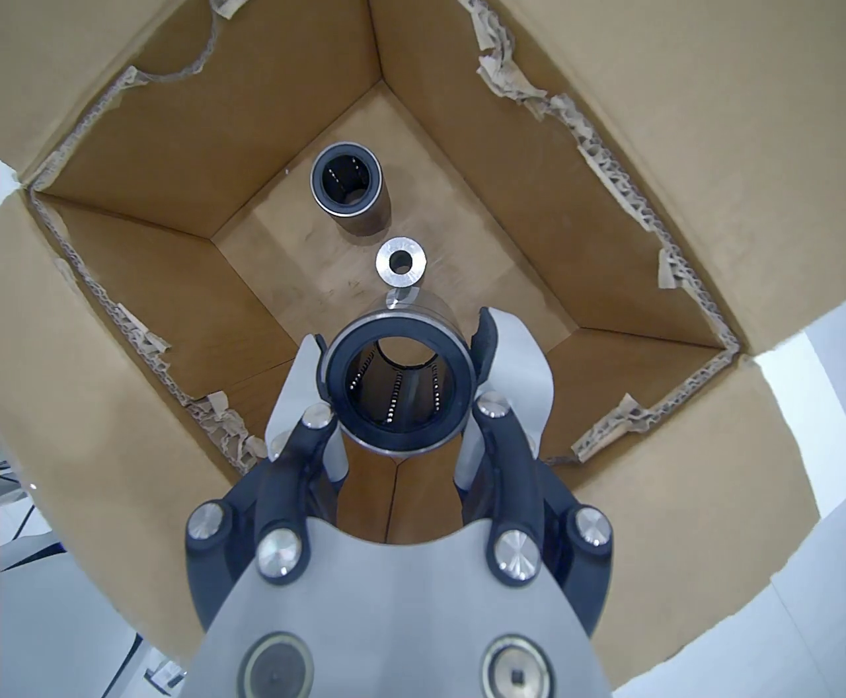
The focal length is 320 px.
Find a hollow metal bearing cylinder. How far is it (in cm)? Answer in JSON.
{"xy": [347, 182], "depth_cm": 24.7}
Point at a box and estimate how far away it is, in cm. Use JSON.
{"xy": [624, 178], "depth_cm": 13.1}
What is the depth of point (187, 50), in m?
0.153
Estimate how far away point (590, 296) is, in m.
0.225
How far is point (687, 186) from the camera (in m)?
0.120
